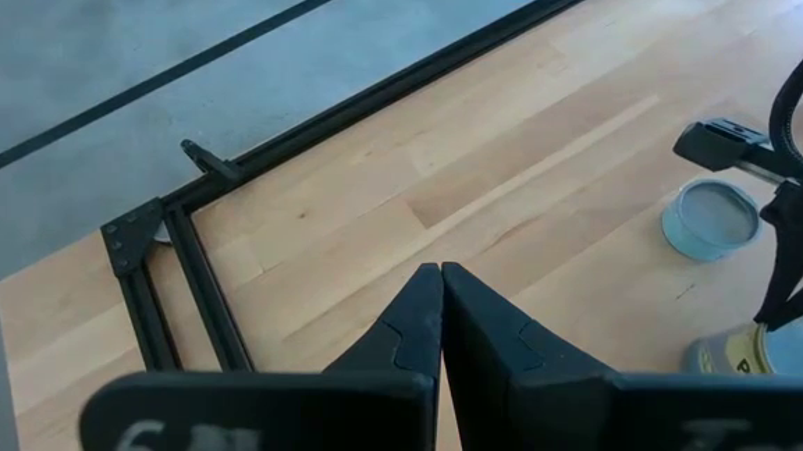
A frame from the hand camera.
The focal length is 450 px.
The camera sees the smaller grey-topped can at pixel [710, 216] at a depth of 38.1 cm.
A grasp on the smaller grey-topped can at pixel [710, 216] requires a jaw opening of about 7.3 cm.
